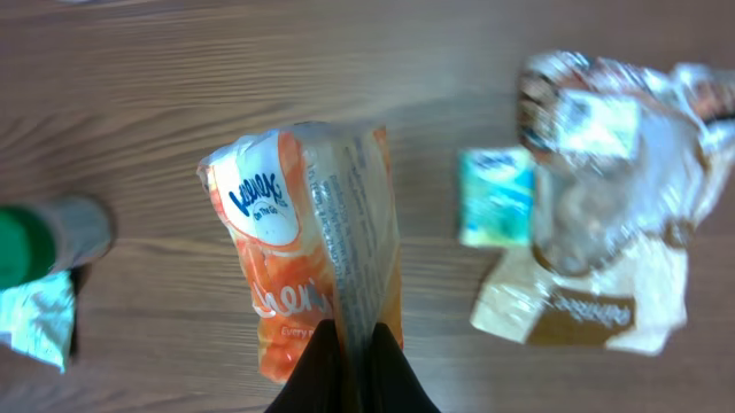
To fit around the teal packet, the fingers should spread 5.1 centimeters.
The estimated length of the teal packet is 7.3 centimeters.
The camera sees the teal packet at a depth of 27.3 centimeters.
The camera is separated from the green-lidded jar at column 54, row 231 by 29.9 centimeters.
